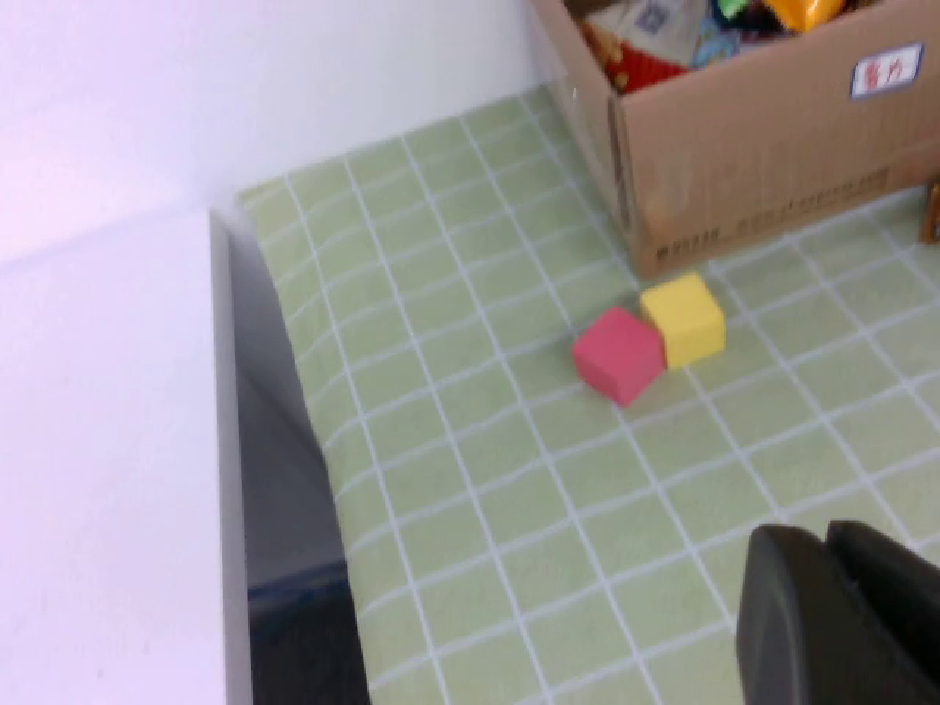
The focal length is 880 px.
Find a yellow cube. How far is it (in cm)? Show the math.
Pixel: (680, 307)
Edges: (670, 283), (700, 358)
Size in the image = √((700 − 670)² + (358 − 283)²) = 81 px
Real size ≈ 4.7 cm
Distance from the camera = focal length × real size ÷ size in the image = 880 × 4.7 ÷ 81 = 51.1 cm
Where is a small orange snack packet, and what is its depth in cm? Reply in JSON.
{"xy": [801, 22], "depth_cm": 42.3}
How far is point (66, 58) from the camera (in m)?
0.599
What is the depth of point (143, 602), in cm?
52.1
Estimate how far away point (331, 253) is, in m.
0.648
